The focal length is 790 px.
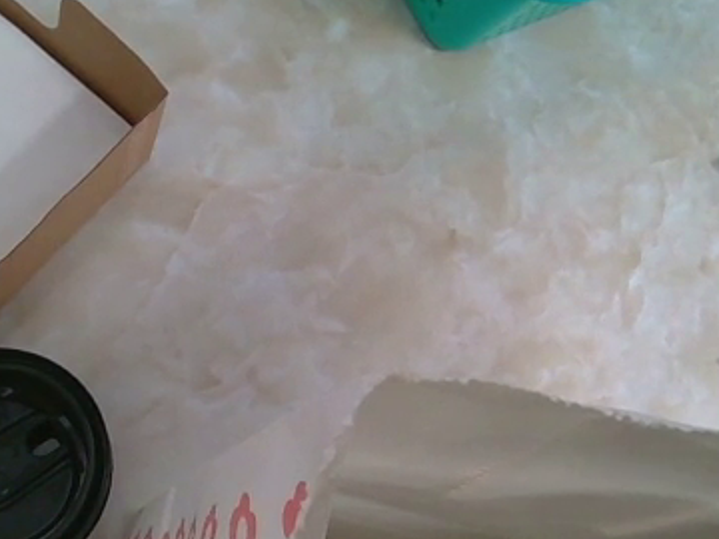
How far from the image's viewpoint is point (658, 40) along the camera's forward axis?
536 millimetres

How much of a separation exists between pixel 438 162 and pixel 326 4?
0.106 metres

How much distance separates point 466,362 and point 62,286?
202 millimetres

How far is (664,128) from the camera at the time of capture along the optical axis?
20.24 inches

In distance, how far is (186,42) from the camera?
40.7cm

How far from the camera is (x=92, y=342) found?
339 millimetres

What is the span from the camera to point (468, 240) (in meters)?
0.433

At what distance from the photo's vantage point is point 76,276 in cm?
34.6

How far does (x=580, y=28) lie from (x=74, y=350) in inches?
14.25

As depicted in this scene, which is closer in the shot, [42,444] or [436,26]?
[42,444]

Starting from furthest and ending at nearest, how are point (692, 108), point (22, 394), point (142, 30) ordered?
point (692, 108) → point (142, 30) → point (22, 394)

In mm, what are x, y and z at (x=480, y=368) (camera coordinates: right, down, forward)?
(61, 51, 410)

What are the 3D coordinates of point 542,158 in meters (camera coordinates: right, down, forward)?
(0.103, -0.062, 0.470)

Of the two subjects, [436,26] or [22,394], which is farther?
[436,26]

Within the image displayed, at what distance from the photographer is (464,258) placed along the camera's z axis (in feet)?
1.406

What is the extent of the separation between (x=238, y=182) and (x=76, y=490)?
172 millimetres

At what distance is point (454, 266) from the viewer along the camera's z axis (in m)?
0.424
